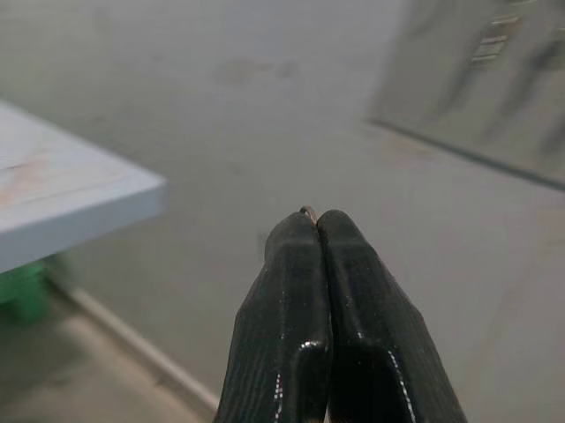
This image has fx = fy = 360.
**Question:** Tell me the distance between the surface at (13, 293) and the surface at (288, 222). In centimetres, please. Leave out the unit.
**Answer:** 108.2

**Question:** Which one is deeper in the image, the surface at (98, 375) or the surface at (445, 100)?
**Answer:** surface at (98, 375)

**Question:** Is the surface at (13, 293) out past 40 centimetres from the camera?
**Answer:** Yep

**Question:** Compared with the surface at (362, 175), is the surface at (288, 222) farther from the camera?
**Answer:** Nope

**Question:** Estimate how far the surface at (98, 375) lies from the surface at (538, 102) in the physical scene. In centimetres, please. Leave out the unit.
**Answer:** 106.8

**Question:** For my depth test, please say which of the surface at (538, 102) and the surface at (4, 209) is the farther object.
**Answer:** surface at (538, 102)

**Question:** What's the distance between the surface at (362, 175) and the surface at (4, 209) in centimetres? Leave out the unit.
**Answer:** 42.5

